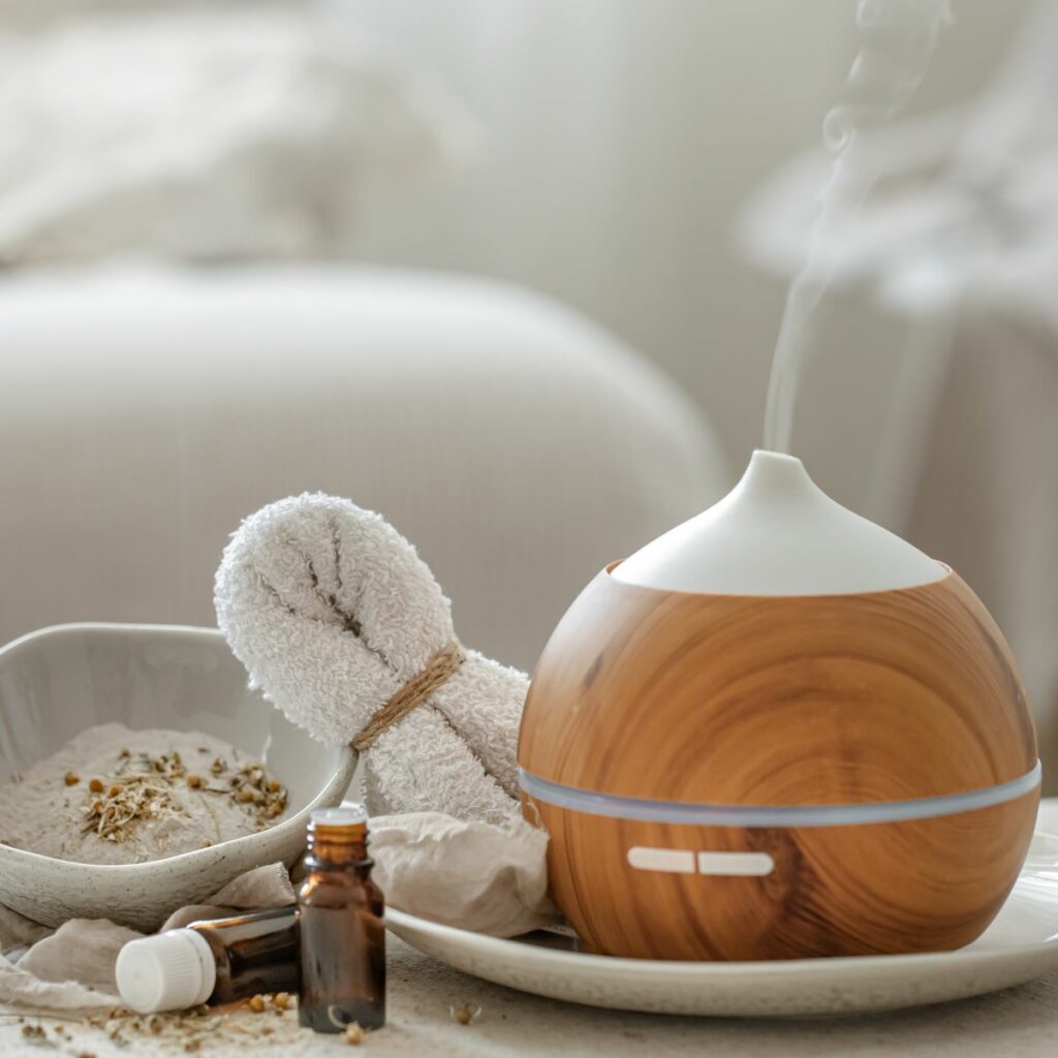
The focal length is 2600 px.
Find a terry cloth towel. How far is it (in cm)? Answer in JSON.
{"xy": [367, 650], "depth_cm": 83.9}
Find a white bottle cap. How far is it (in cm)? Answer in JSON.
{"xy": [166, 971], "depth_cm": 73.9}
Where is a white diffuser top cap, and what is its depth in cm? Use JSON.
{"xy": [779, 545], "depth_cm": 76.4}
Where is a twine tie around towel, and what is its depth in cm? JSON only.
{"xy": [411, 694], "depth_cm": 83.6}
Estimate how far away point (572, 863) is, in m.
0.765
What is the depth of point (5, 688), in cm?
89.1
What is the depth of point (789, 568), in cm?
75.5
